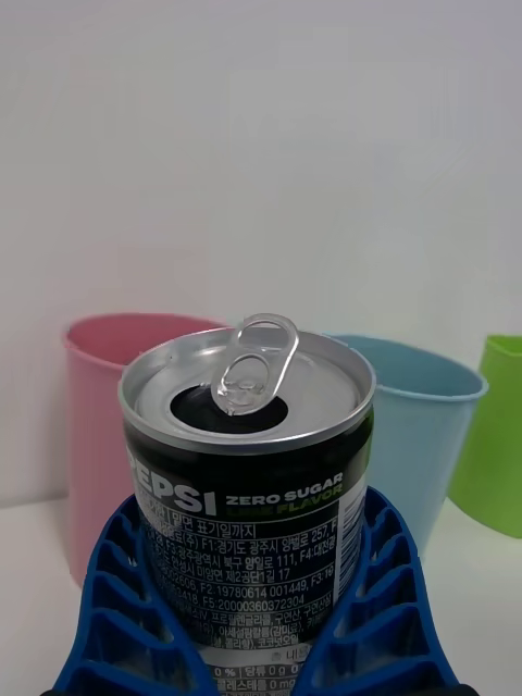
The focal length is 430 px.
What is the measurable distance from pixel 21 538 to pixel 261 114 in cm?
49.0

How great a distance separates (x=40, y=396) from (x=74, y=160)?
0.231 meters

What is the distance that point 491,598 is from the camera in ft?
1.401

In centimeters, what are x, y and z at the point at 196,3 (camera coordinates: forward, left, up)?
(38.5, 5.7, 31.6)

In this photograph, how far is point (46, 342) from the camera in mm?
420

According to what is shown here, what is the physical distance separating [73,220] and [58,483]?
286mm

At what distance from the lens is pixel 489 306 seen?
69.9cm

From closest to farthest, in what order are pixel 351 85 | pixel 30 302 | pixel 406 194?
pixel 30 302 → pixel 351 85 → pixel 406 194

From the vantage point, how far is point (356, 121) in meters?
0.490

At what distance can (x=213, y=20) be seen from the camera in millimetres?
395

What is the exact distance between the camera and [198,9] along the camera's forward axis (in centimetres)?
38.7

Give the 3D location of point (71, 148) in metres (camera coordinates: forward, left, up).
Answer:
(0.378, 0.168, 0.180)

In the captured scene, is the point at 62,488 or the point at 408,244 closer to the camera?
the point at 62,488

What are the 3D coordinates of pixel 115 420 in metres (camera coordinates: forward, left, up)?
(0.307, 0.103, -0.050)

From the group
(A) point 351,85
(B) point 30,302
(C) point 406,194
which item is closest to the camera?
(B) point 30,302

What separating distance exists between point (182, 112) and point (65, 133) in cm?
10.9

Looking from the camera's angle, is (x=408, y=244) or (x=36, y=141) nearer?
(x=36, y=141)

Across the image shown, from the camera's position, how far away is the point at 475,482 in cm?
55.1

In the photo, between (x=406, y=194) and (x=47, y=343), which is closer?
(x=47, y=343)

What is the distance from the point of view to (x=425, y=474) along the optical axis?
0.351m

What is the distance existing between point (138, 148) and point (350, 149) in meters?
0.245

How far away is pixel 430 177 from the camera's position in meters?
0.560

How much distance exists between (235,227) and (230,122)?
0.340 feet
